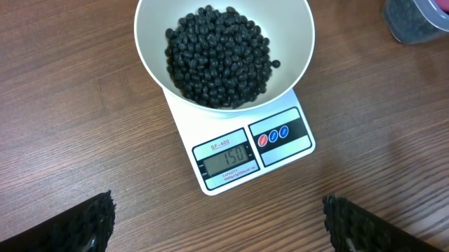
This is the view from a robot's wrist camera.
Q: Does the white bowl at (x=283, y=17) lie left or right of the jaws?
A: right
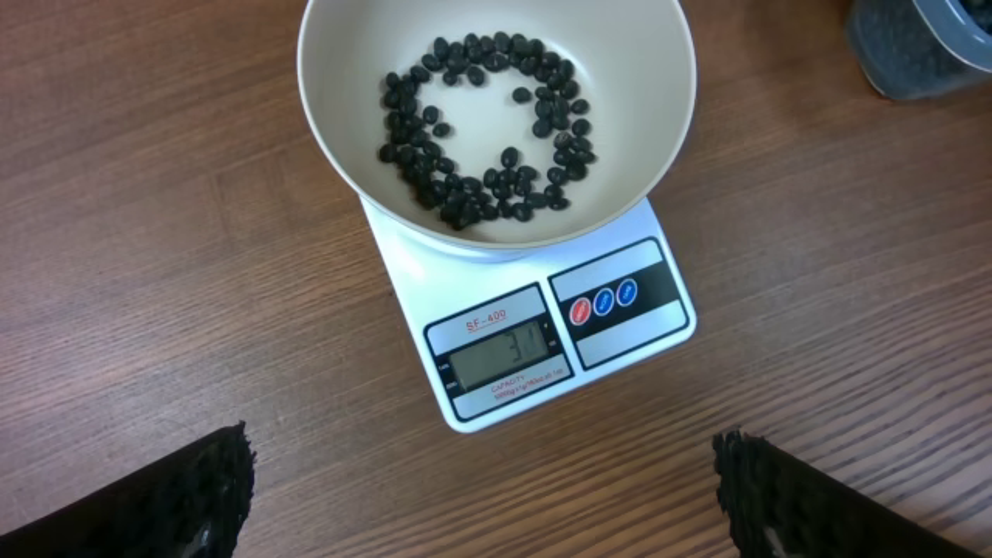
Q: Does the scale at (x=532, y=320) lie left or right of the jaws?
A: right
